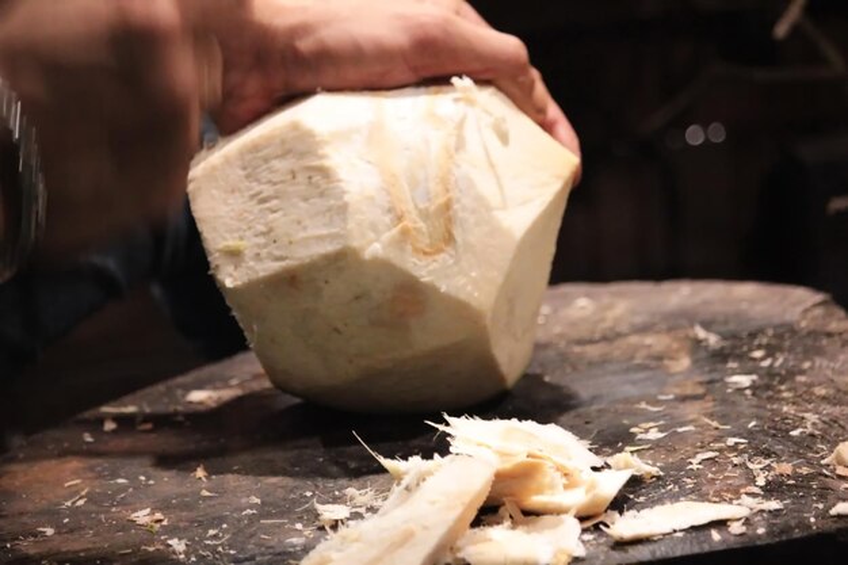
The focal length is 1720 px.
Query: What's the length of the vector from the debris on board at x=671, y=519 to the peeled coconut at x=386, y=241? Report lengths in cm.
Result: It's about 15.8 cm.
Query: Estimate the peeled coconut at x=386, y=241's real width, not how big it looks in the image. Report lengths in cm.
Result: Somewhere near 13.7 cm.
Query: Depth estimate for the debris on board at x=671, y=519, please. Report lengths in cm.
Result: 58.1 cm from the camera.
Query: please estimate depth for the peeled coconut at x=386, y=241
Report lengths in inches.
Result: Its depth is about 26.0 in.
